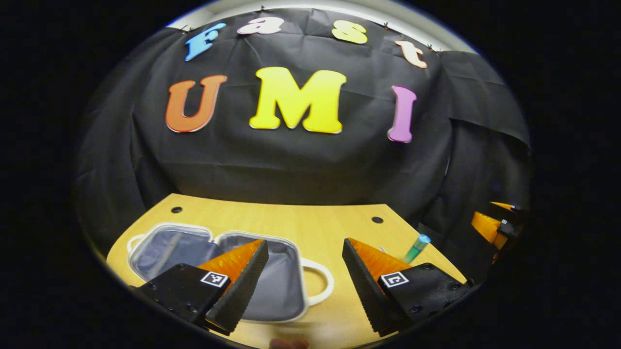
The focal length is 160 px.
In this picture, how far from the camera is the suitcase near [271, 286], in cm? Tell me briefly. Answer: Approximately 24.0 centimeters.
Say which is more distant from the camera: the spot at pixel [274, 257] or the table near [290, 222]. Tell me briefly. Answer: The more distant is the table near [290, 222].
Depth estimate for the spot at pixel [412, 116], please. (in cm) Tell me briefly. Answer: About 54.8 centimeters from the camera.
